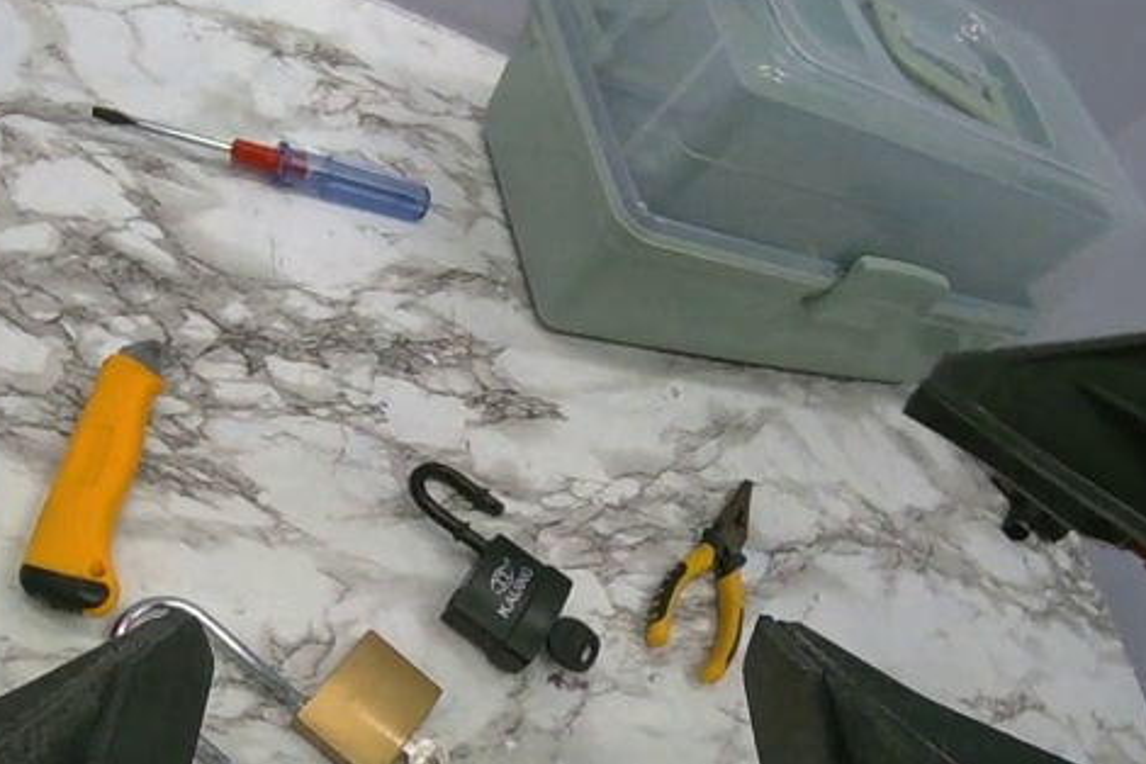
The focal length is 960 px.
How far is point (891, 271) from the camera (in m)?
0.588
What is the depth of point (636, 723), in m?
0.509
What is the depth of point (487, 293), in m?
0.597
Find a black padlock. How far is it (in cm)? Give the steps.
Position in the image: (507, 602)
Opposite edges: (446, 619), (522, 551)
Span in pixels = √((522 − 446)² + (619 − 551)²) = 102 px
Physical span ≈ 5.3 cm
Distance from the camera = focal length × physical span / span in pixels = 960 × 5.3 / 102 = 49.9 cm
